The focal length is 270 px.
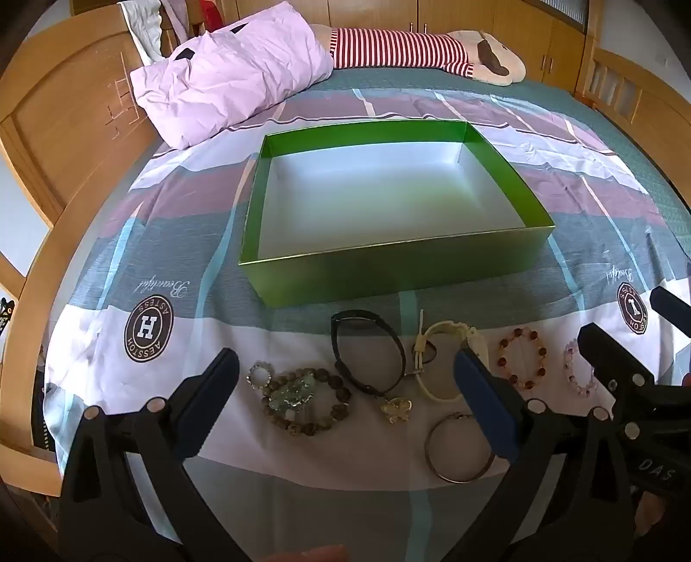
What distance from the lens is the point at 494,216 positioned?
0.936ft

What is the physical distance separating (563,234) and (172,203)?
58.2 cm

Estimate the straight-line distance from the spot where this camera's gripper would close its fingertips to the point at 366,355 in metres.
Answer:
0.090

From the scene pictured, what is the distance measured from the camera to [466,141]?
0.312 m

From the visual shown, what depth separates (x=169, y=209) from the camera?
342 millimetres

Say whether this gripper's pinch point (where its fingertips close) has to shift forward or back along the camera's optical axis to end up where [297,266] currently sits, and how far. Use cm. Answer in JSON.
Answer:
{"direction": "forward", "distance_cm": 6.1}

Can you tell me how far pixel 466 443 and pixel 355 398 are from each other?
0.327ft

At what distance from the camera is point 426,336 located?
20.9 centimetres

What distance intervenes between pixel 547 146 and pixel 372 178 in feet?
1.445

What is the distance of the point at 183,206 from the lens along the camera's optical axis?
34.2cm

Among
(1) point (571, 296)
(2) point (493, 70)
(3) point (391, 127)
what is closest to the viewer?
(1) point (571, 296)

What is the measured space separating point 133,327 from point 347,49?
3.236 ft

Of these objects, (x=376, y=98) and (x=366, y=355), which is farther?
(x=376, y=98)

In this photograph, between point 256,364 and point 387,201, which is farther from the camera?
point 387,201

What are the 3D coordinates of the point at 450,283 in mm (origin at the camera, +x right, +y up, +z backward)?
(100, -8, -242)

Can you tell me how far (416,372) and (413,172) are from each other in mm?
265

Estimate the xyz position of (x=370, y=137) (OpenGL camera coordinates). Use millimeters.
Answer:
(32, 179, -312)

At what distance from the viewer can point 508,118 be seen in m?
0.475

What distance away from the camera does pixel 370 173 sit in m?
0.343

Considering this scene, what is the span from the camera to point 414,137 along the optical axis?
0.316 m

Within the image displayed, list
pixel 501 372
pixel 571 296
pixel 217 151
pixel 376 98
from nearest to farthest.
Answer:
pixel 501 372 → pixel 571 296 → pixel 217 151 → pixel 376 98

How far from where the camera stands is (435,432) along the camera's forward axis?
0.565 feet

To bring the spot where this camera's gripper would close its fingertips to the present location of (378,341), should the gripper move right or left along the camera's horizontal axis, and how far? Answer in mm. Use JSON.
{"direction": "right", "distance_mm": 28}

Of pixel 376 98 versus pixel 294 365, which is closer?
pixel 294 365

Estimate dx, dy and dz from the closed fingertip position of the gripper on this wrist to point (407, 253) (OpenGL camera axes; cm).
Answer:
(4.6, 5.1, -6.2)

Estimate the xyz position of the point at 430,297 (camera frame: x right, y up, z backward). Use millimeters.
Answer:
(79, -21, -237)
